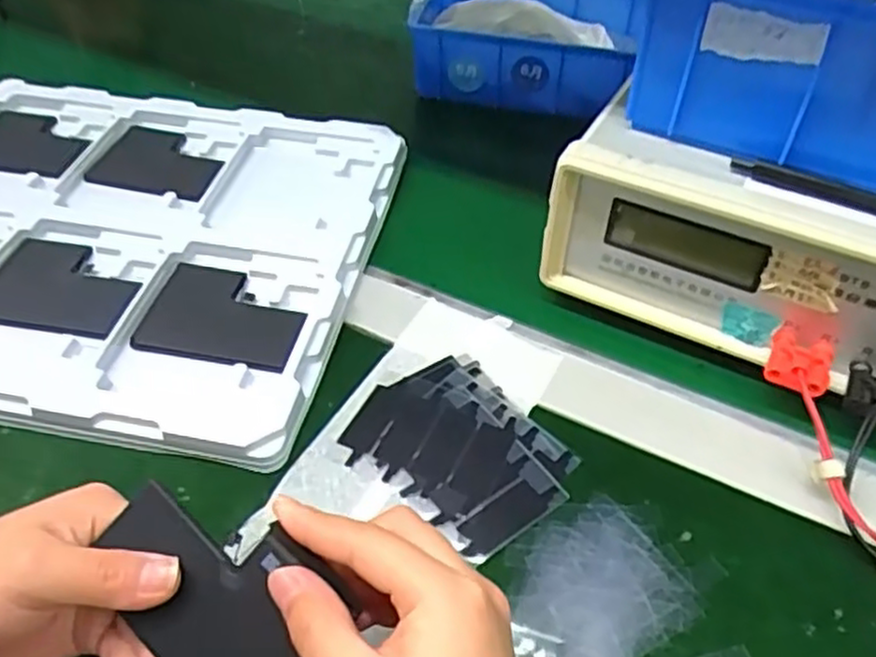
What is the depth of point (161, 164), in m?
0.513
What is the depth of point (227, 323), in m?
0.422
